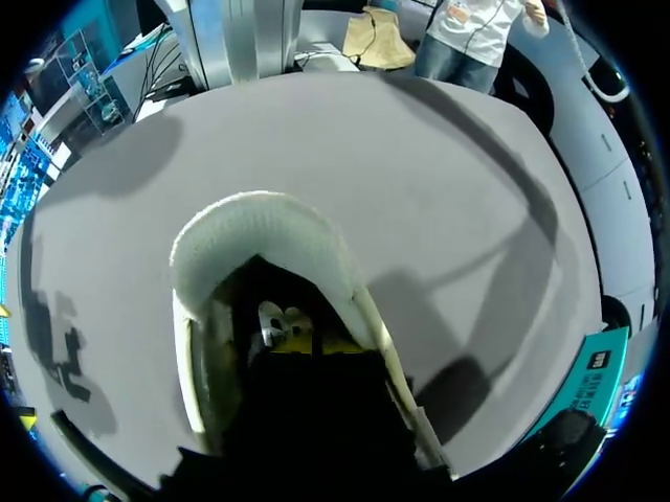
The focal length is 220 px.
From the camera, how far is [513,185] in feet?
0.772

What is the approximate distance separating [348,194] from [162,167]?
195mm

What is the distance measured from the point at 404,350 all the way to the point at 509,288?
0.150 metres

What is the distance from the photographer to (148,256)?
0.484 ft

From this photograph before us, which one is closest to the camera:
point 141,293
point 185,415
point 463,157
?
point 185,415

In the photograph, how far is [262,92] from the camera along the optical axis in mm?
221

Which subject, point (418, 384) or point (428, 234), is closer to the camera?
point (418, 384)

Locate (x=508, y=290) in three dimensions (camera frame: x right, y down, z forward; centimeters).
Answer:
(20.1, 4.4, 18.2)

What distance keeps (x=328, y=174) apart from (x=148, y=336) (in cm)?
21.4

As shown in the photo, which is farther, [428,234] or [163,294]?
[428,234]

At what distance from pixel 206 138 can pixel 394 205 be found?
20.5 cm

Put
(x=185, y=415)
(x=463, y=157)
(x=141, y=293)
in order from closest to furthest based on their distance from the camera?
(x=185, y=415) → (x=141, y=293) → (x=463, y=157)

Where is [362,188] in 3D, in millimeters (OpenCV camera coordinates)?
(31, -55, 191)

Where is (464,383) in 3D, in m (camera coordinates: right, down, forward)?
(0.127, 0.124, 0.149)

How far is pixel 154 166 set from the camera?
0.567 ft

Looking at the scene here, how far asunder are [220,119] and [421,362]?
316 mm

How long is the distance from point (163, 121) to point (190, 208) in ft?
0.538

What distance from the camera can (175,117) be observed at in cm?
19.6

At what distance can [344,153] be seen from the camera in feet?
0.660

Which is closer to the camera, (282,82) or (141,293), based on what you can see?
(141,293)

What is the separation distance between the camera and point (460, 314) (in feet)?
0.551

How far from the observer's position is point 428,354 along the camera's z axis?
155 mm

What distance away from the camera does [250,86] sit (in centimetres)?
22.4
